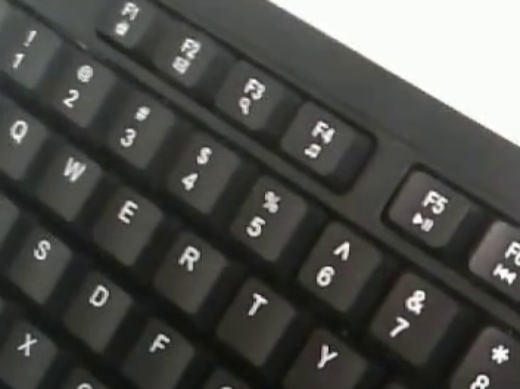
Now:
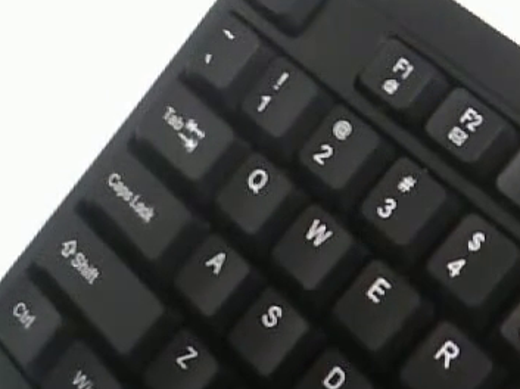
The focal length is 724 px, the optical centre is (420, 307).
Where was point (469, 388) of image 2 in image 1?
[210, 283]
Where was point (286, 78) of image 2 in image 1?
[34, 35]
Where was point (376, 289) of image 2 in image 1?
[127, 210]
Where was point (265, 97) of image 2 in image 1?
[19, 55]
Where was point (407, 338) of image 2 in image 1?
[157, 249]
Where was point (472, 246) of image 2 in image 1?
[200, 160]
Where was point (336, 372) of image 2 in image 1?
[101, 288]
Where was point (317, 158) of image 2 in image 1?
[67, 102]
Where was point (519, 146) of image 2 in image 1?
[233, 67]
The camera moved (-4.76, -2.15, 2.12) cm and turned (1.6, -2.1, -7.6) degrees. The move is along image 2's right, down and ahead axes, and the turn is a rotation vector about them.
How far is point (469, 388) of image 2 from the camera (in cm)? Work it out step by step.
Match in image 1: (210, 283)
Lens distortion: small
Without the rotation = (210, 283) rotated by (-1.6, 2.1, 7.6) degrees = (242, 278)
Parallax in x = 242 - 469 = -227 px
Pixels from centre = 242 - 420 = -178 px
Depth = (focal length * move right - pixels from centre * move ahead) / parallax = (724 * (-4.76) - (-178) * 2.12) / (-227) = (-3446.24 - (-377.36)) / (-227) = -3068.88 / (-227) = 13.5 cm
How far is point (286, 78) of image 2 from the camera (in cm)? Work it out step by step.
Match in image 1: (34, 35)
Lens distortion: too large to triangulate
Depth by eye ~ 16.0 cm
